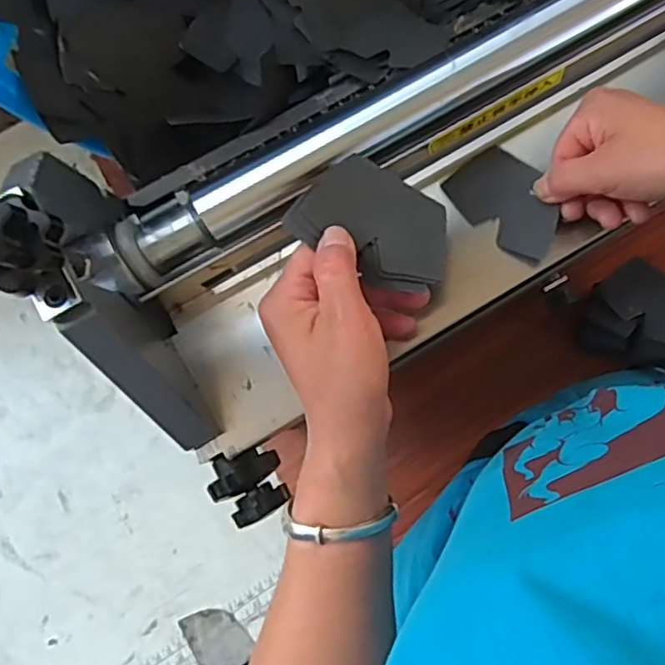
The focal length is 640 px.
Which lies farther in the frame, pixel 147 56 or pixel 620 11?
pixel 147 56

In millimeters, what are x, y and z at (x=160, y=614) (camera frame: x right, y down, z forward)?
(-138, 240, 616)

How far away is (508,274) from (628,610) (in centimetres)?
25.6

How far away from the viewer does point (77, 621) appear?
629 millimetres

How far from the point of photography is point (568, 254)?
39.4 cm

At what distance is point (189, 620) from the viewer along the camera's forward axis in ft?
2.013

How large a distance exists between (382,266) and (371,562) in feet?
0.516

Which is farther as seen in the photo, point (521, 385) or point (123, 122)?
point (521, 385)

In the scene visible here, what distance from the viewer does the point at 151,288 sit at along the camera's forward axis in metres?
0.411

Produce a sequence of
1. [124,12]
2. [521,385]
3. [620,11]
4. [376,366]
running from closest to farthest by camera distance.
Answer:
[376,366] < [620,11] < [124,12] < [521,385]

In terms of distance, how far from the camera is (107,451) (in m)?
0.642

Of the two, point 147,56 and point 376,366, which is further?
point 147,56

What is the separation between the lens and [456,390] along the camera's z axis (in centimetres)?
61.8

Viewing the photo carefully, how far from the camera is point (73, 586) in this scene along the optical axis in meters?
0.633

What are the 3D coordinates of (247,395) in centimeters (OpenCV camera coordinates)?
(-4.8, 3.7, 42.5)

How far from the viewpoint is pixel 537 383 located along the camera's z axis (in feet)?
2.018

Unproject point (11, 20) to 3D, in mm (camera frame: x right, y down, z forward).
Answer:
(-216, -220, 492)

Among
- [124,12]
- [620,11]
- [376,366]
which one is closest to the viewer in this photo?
[376,366]

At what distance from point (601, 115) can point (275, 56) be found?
0.263 metres

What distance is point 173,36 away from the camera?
54.1 cm

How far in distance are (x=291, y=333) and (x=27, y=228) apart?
0.128 meters

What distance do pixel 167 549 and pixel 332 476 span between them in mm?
343

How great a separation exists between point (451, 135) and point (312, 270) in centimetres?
13.1
